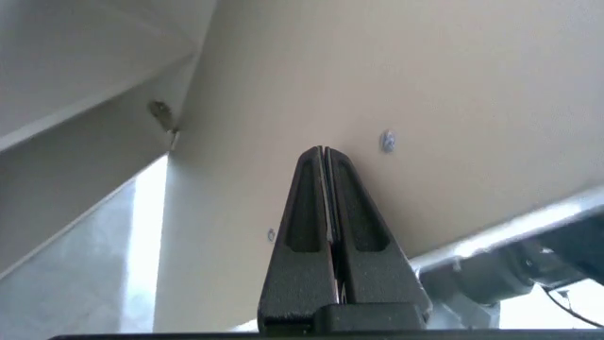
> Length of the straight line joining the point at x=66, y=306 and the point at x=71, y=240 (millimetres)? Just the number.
111
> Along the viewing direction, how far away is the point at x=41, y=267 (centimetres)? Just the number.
50.6
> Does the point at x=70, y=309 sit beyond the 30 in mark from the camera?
No.
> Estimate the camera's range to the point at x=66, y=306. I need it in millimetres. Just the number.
509
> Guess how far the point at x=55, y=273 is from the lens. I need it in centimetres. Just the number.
51.3
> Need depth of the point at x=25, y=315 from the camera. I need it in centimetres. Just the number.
47.5
